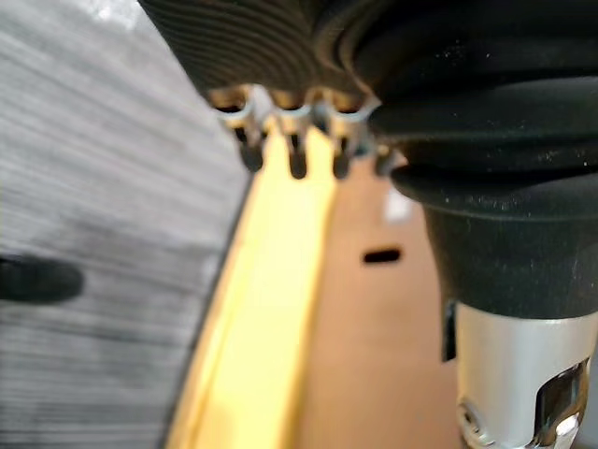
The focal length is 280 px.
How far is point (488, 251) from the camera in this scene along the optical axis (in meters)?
0.07

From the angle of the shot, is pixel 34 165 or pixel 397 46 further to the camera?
pixel 34 165

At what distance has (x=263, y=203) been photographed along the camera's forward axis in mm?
448

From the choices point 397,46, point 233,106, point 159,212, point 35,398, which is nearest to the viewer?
point 397,46

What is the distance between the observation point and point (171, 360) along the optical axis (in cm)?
51.3

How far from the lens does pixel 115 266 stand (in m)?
0.48

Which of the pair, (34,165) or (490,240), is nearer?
(490,240)

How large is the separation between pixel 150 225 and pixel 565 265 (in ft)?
1.90

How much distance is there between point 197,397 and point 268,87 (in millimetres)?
380

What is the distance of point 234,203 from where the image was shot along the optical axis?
0.64 meters

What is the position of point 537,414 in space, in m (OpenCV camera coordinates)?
(0.094, 0.075, 0.115)

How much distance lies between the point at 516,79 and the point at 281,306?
0.42 meters

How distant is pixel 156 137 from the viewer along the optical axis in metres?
0.55

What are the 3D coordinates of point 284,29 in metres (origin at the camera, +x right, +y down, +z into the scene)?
(-0.006, -0.047, 0.064)

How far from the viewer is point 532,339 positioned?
0.317 ft

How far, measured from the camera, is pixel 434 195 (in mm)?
67

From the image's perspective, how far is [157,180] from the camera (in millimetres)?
542

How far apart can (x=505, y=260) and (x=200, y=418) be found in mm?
393

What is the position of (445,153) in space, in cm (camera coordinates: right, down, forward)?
(3.0, -1.8, 6.3)

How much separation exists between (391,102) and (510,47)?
0.077ft

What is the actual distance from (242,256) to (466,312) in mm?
349

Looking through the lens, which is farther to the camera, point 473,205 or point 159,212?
point 159,212

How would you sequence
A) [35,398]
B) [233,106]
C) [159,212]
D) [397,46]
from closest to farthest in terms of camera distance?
[397,46] < [233,106] < [35,398] < [159,212]
